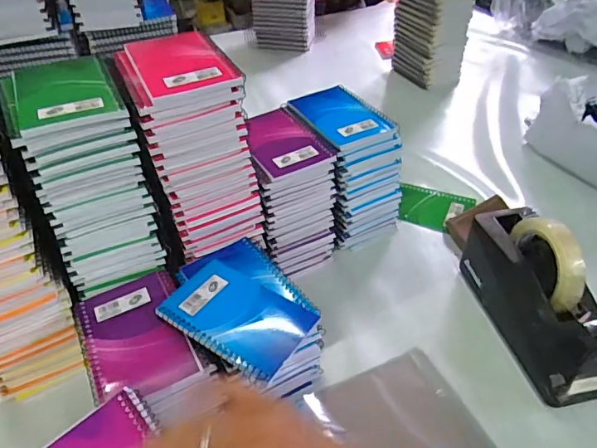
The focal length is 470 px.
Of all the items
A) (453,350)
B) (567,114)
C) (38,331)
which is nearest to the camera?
(38,331)

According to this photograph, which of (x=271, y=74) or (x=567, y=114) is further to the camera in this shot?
(x=271, y=74)

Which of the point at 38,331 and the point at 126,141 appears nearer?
the point at 126,141

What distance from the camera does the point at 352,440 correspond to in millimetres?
439

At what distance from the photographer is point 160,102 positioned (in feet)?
1.299

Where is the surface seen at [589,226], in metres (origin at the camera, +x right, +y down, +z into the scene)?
(0.505, 0.004, 0.809)

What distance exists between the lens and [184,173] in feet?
1.439

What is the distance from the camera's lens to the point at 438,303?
1.867ft

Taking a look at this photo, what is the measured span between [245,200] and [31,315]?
0.766 ft

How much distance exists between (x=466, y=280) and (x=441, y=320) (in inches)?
2.88

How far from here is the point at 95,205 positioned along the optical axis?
0.426m

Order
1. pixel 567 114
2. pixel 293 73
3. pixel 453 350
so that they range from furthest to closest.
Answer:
pixel 293 73
pixel 567 114
pixel 453 350

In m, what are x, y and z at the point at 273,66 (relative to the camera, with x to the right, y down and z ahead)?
(-0.062, -0.388, 1.151)

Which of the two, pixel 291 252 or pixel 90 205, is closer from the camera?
pixel 90 205

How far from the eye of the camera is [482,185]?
28.37 inches

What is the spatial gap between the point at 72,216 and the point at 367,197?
0.347 meters

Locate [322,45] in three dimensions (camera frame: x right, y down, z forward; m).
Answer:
(0.061, -0.463, 1.209)

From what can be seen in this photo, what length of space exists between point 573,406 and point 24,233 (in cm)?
53.5

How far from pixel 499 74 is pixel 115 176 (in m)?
0.939

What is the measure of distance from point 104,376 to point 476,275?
42.2 cm

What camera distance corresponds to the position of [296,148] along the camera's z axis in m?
0.531

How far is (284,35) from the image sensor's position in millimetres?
1157

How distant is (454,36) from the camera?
3.105 feet
